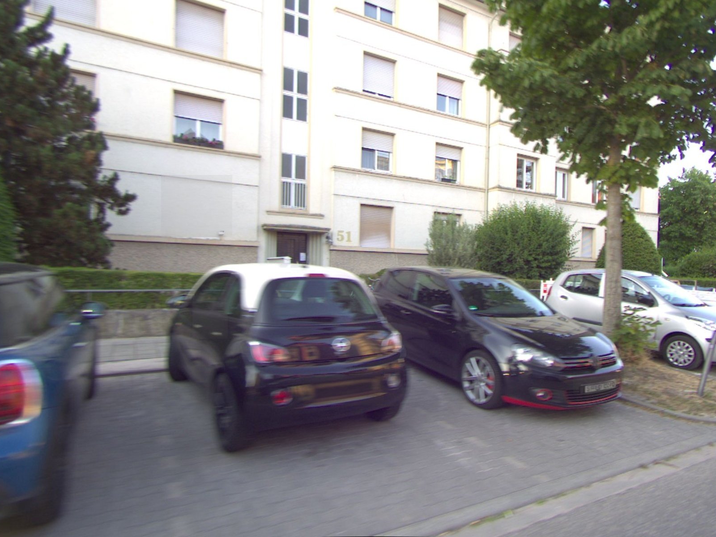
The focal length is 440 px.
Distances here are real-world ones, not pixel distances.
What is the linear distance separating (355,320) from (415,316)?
0.56 m

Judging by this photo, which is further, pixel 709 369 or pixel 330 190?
pixel 330 190

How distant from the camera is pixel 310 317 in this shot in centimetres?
374

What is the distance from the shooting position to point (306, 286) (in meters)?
3.99

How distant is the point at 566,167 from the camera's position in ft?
22.7

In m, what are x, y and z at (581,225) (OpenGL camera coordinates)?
(12.99, 2.39, -24.97)

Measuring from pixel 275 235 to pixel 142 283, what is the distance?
8.86m

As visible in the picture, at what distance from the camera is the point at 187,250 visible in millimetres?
15116

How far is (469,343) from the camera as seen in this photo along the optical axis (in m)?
5.03

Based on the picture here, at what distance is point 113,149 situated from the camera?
555 inches

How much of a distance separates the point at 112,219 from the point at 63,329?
40.4 feet

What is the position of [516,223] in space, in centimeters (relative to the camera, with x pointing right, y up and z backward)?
(548, 150, -1499)

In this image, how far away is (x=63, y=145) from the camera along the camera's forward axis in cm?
1135

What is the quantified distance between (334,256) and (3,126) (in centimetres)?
1054

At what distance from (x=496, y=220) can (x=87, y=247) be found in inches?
499

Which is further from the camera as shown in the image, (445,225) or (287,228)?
(287,228)

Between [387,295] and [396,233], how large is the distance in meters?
15.0

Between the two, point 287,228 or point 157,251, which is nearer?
point 157,251

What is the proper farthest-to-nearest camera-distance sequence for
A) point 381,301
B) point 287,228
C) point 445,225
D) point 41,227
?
point 287,228, point 445,225, point 41,227, point 381,301

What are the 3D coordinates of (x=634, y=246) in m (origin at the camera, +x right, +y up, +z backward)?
(11.99, 0.93, -18.58)

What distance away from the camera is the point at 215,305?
4160mm

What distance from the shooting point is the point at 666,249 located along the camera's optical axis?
126ft

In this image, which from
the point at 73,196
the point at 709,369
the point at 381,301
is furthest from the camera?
the point at 73,196
